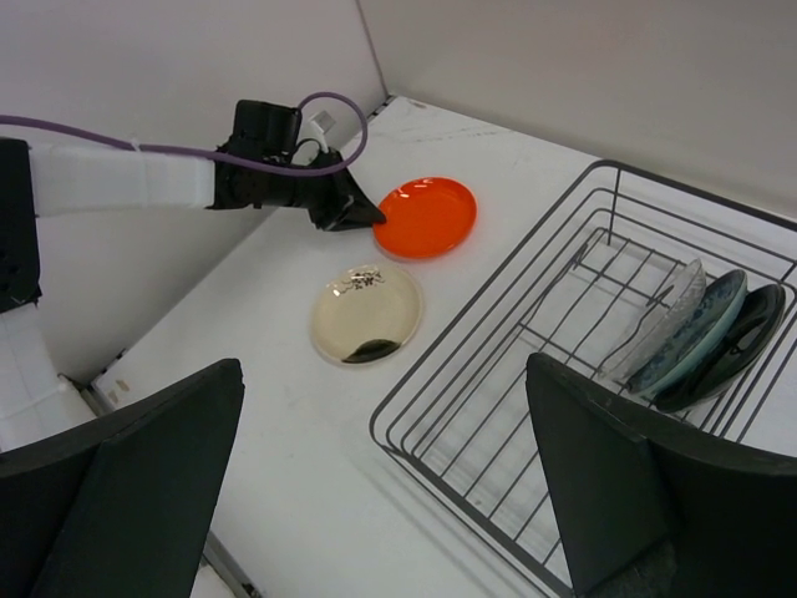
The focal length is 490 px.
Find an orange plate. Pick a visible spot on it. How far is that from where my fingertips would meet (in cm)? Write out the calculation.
Where the fingertips would meet: pixel (383, 366), depth ≈ 14.9 cm
Orange plate: pixel (430, 212), depth ≈ 71.7 cm
Ahead = object depth - fingertip depth = 71.7 - 14.9 = 56.8 cm
Right of the fingertips ≈ 4.8 cm
Down from the fingertips ≈ -15.0 cm
Straight-line distance = sqrt(ahead^2 + right^2 + down^2) = sqrt(56.8^2 + 4.8^2 + (-15.0)^2) = 58.9 cm
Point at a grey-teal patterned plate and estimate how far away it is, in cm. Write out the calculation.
Location: (695, 339)
Opposite edges: (644, 395), (745, 277)
Size in pixels = sqrt((745 - 644)^2 + (395 - 277)^2) = 155 px
True size ≈ 12.9 cm
Distance from the camera = focal length * true size / size in pixels = 490 * 12.9 / 155 = 40.8 cm
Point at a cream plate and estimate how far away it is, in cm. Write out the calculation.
Location: (366, 312)
Opposite edges: (311, 331), (421, 295)
Size in pixels = sqrt((421 - 311)^2 + (331 - 295)^2) = 116 px
True size ≈ 15.3 cm
Distance from the camera = focal length * true size / size in pixels = 490 * 15.3 / 116 = 64.6 cm
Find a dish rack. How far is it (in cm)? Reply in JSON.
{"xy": [602, 258], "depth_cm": 61.2}
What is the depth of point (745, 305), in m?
0.400
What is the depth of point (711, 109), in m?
0.555
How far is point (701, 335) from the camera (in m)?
0.390
